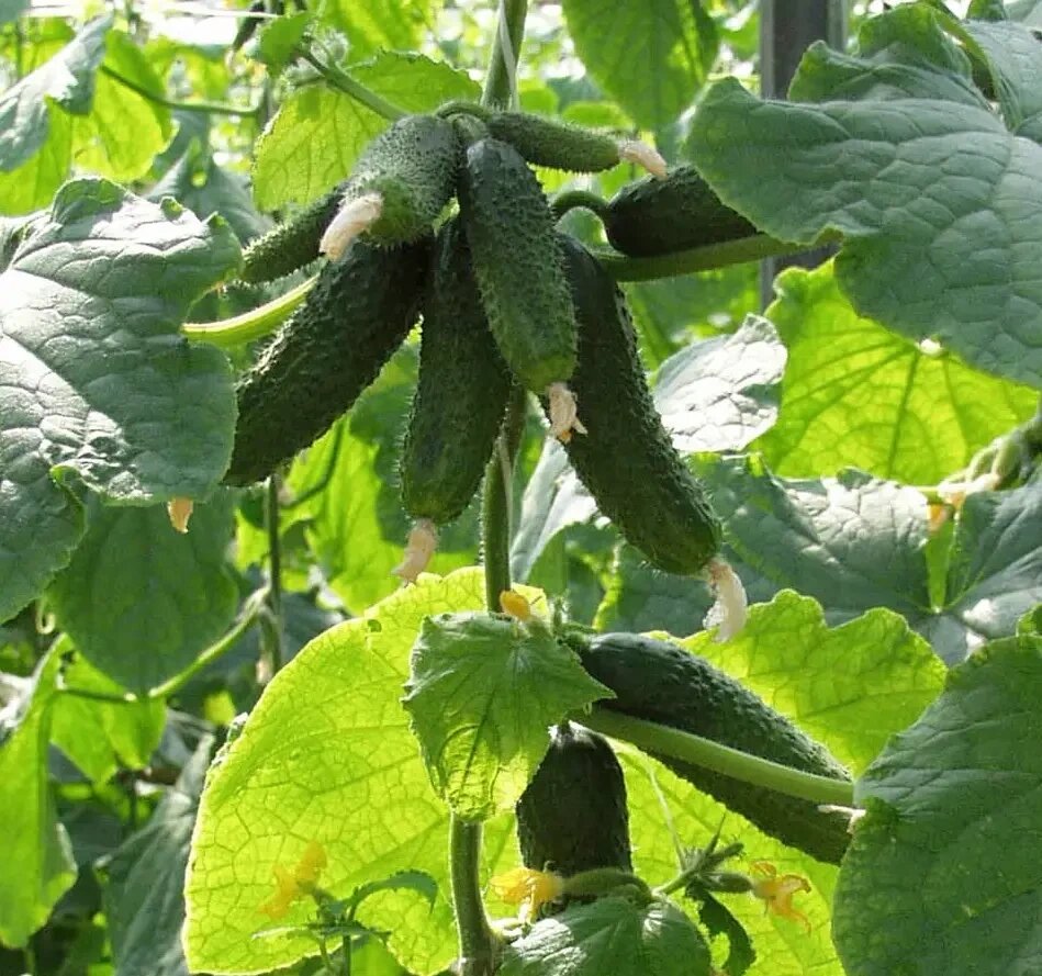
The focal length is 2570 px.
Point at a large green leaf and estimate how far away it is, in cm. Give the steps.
Location: (331, 797)
Endpoints: (255, 972), (426, 580)
Apparent size = √((426 − 255)² + (972 − 580)²) = 428 px
Real size ≈ 13.0 cm
Distance from the camera = focal length × real size / apparent size = 2570 × 13.0 / 428 = 78.1 cm
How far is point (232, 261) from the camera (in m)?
0.654
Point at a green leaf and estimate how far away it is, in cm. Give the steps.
Location: (874, 393)
Endpoints: (766, 312), (988, 441)
Apparent size = √((988 − 766)² + (441 − 312)²) = 257 px
Real size ≈ 10.2 cm
Distance from the camera = focal length × real size / apparent size = 2570 × 10.2 / 257 = 102.0 cm
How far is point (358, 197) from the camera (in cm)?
62.3
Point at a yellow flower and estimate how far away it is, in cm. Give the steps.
Location: (295, 881)
Endpoints: (267, 915), (322, 847)
Apparent size = √((322 − 267)² + (915 − 847)²) = 87 px
Real size ≈ 2.5 cm
Distance from the camera = focal length × real size / apparent size = 2570 × 2.5 / 87 = 73.9 cm
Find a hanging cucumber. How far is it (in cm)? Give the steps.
Location: (635, 442)
Endpoints: (559, 238), (724, 634)
Apparent size = √((724 − 559)² + (634 − 238)²) = 429 px
Real size ≈ 10.9 cm
Distance from the camera = focal length × real size / apparent size = 2570 × 10.9 / 429 = 65.3 cm
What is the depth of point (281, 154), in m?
0.860
